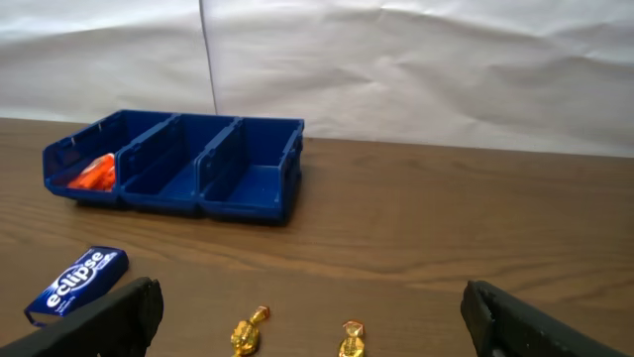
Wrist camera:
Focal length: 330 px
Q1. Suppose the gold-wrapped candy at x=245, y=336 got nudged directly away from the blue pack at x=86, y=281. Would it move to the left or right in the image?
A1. right

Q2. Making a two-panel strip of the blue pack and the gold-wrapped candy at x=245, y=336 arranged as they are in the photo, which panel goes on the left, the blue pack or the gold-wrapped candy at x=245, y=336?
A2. the blue pack

